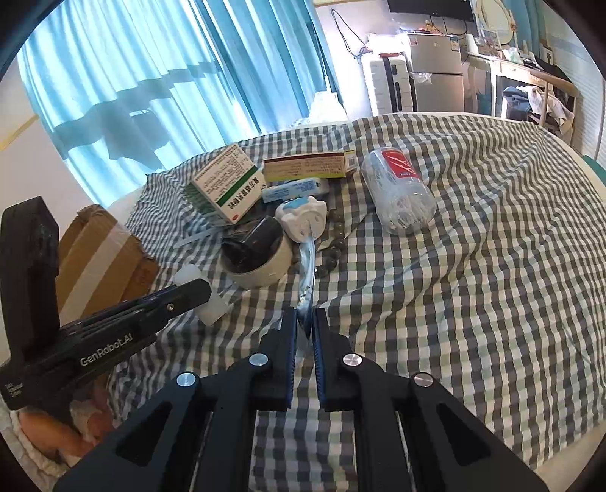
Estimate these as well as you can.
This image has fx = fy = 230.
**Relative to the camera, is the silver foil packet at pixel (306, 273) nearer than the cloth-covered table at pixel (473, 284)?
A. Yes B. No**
A. Yes

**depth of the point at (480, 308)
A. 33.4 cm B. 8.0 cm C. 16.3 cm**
C. 16.3 cm

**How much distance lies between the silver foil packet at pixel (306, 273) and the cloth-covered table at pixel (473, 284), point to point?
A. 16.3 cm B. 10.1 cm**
A. 16.3 cm

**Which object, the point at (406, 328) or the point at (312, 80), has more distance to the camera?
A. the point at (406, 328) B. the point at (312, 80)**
B. the point at (312, 80)

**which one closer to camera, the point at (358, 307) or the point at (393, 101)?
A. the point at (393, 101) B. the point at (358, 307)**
B. the point at (358, 307)

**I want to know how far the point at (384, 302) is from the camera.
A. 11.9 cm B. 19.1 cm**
B. 19.1 cm

